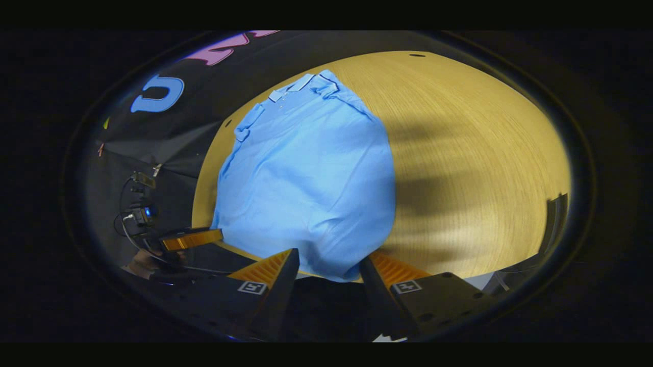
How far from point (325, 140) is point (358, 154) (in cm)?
6.2

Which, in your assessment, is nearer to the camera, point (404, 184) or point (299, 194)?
point (404, 184)

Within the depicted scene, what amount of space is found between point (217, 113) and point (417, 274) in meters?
0.911

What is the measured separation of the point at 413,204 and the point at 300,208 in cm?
14.5

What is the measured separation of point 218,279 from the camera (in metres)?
0.065

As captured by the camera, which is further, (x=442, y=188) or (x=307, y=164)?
(x=307, y=164)

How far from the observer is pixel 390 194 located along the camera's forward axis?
0.165 metres

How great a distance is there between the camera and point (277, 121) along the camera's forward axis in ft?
0.989

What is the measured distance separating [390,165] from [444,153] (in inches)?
3.11

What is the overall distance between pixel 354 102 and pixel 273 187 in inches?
8.49

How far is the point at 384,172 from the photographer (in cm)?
17.2

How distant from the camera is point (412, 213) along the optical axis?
0.149 m

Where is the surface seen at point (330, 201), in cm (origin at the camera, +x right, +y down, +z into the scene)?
(0.5, 0.8, 19.0)

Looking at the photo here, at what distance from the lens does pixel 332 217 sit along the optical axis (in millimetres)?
183

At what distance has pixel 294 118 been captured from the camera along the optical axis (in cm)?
27.3

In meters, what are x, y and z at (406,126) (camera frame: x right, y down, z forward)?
(0.109, -0.107, 0.167)

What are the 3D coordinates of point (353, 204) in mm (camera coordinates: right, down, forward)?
(31, 11, 178)

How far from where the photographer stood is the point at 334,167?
200 mm

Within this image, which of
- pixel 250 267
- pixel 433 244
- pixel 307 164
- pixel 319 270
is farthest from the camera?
pixel 307 164

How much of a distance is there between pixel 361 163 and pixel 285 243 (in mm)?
162

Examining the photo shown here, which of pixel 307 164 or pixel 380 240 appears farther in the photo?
pixel 307 164

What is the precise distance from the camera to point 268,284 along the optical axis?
0.257 ft

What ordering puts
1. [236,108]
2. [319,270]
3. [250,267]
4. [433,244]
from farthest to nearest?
[236,108] → [319,270] → [433,244] → [250,267]
